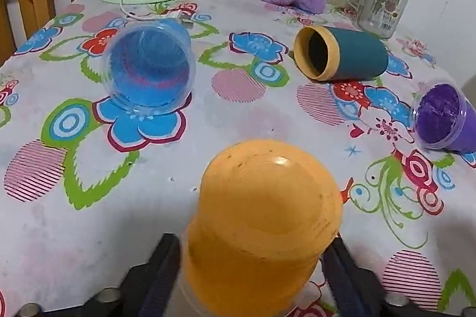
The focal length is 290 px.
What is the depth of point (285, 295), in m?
0.117
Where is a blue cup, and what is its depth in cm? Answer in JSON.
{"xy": [151, 64], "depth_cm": 25.5}
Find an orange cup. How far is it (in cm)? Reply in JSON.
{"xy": [262, 231], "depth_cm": 9.1}
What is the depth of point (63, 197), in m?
0.165
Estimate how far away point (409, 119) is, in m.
0.297
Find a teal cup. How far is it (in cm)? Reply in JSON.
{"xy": [340, 52], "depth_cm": 26.9}
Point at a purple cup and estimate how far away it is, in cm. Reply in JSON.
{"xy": [448, 116], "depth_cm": 27.8}
